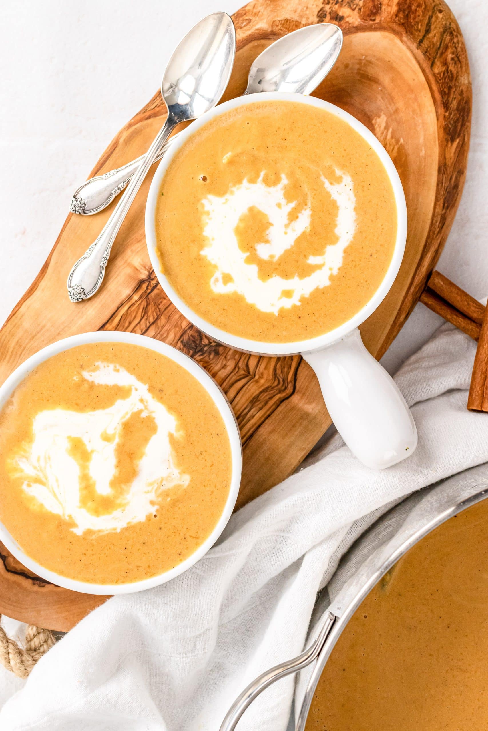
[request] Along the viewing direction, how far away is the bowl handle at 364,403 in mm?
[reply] The camera is separated from the bowl handle at 364,403 by 353 mm.
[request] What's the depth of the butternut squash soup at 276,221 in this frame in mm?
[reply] Seen from the camera, the butternut squash soup at 276,221 lies at a depth of 355 mm.
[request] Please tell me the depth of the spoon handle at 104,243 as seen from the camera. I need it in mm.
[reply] The distance between the lens and the spoon handle at 104,243 is 373 mm.
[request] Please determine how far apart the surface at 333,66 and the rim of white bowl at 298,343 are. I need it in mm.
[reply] In the real scene, the surface at 333,66 and the rim of white bowl at 298,343 are separated by 136 mm, point to point.
